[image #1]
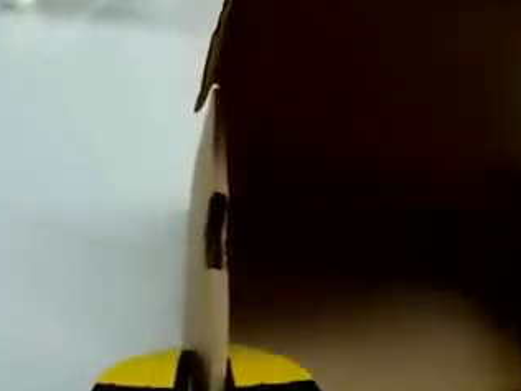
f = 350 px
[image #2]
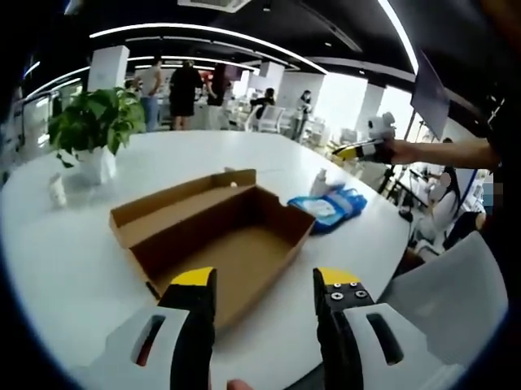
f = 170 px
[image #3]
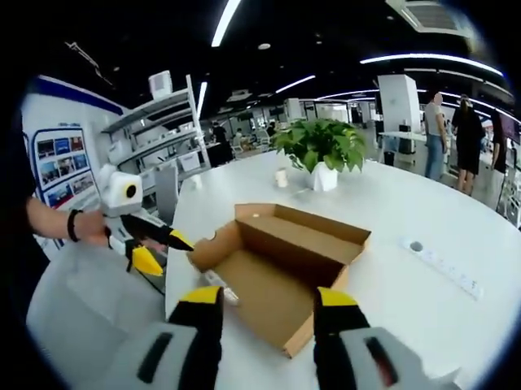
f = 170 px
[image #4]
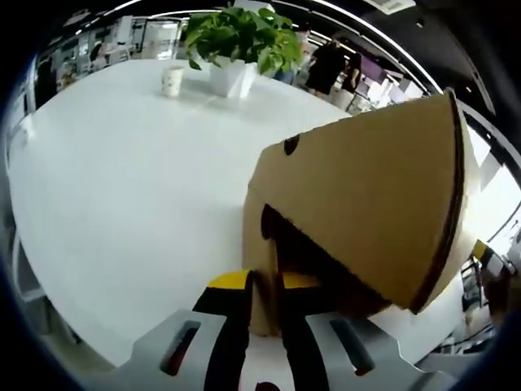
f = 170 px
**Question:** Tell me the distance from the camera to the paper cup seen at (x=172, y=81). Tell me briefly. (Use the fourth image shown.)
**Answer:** 34.0 centimetres.

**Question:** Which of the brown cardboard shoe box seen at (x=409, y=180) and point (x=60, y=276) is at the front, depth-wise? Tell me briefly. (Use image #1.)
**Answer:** Should be point (x=60, y=276).

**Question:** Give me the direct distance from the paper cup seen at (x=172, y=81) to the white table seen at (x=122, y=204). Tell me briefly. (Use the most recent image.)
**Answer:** That's roughly 37.2 centimetres.

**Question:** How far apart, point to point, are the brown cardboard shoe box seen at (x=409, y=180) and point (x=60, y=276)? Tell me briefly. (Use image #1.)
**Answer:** It's about 23.1 centimetres.

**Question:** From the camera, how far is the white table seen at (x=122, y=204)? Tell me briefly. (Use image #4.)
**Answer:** 16.4 centimetres, roughly.

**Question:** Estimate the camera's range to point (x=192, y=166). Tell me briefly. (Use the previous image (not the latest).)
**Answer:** Maybe 209.8 centimetres.

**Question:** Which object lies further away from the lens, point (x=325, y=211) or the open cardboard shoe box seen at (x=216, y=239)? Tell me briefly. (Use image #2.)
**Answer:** Point (x=325, y=211) is more distant.

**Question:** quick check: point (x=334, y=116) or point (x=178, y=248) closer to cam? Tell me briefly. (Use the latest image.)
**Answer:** The nearer one is point (x=178, y=248).

